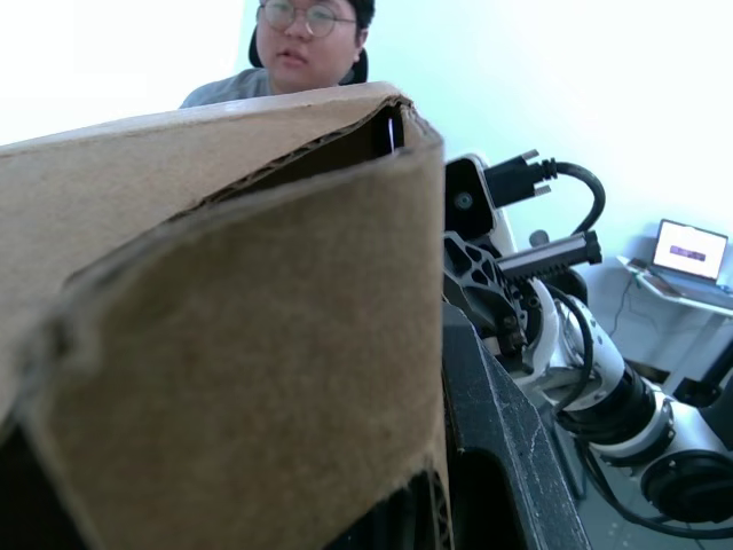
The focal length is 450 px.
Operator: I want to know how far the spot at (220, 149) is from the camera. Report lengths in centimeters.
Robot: 6.5 cm
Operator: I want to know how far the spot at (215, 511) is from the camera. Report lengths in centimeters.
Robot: 5.4 cm
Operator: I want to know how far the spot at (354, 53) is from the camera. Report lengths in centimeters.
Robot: 90.3 cm
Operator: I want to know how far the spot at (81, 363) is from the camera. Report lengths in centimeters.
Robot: 4.7 cm
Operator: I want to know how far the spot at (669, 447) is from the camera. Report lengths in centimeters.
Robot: 31.8 cm
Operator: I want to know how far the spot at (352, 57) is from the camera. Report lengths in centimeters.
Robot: 90.6 cm
